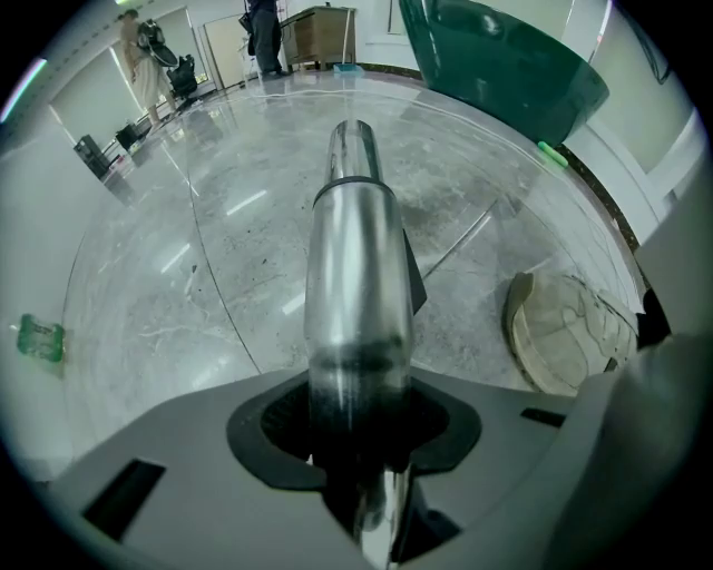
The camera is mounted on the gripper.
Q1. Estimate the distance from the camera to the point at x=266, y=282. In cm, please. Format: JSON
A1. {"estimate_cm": 13.7}

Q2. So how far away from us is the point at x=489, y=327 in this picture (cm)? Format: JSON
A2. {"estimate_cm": 12.5}

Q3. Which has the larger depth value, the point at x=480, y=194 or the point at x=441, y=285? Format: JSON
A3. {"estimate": "point at x=480, y=194"}

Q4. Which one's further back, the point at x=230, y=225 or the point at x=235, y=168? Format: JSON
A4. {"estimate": "point at x=235, y=168"}

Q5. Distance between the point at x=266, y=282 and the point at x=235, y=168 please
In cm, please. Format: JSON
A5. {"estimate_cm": 22.6}

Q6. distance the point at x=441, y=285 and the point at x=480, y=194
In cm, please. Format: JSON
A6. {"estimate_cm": 17.7}

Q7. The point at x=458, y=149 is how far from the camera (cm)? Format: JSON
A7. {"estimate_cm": 24.8}

